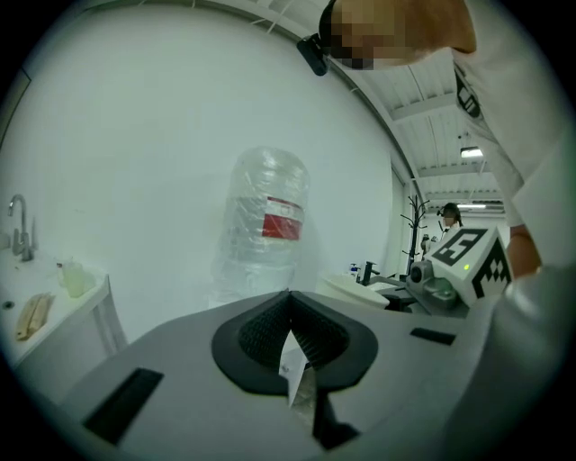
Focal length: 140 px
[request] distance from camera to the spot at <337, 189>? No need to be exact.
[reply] approximately 83 cm
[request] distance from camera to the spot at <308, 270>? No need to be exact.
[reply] approximately 71 cm
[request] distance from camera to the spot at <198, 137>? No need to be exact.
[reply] approximately 41 cm
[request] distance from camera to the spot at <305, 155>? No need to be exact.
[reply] approximately 69 cm
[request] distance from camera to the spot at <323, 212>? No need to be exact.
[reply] approximately 77 cm
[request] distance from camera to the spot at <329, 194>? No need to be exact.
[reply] approximately 80 cm
